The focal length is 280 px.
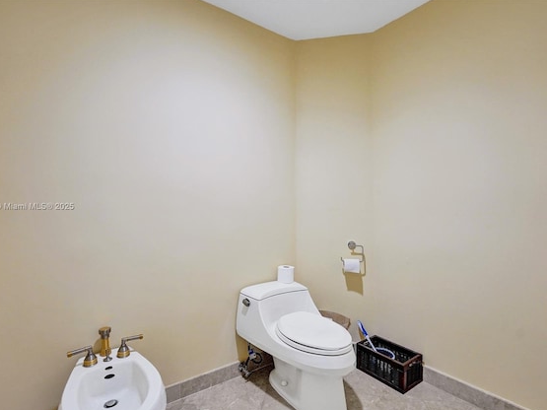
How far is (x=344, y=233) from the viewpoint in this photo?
86.0 inches

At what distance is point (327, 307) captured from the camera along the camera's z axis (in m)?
2.23

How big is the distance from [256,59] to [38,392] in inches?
91.3

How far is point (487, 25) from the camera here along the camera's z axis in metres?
1.62

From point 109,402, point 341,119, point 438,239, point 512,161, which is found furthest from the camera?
point 341,119

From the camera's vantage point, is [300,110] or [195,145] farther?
[300,110]

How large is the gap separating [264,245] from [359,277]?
0.78 meters

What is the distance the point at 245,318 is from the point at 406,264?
1178mm

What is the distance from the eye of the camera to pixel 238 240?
193cm

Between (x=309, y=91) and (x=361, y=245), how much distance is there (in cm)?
129

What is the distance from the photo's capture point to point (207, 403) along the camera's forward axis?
63.7 inches

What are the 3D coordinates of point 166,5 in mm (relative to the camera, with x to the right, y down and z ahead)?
(-640, -1184, 1627)

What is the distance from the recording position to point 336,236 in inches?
86.5

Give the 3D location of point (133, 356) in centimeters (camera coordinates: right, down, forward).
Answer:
(-70, 76, 135)

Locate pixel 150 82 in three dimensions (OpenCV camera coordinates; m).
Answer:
(-0.71, -0.71, 1.58)

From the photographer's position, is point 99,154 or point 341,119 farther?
point 341,119

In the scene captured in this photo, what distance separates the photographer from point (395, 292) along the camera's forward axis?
2035mm

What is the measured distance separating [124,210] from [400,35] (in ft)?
7.12

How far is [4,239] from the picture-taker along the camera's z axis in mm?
1194

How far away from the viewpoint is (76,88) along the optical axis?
4.44 ft

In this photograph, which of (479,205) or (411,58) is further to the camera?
(411,58)

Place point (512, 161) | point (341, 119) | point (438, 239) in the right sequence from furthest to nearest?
1. point (341, 119)
2. point (438, 239)
3. point (512, 161)

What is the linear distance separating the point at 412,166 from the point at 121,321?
2.05 meters
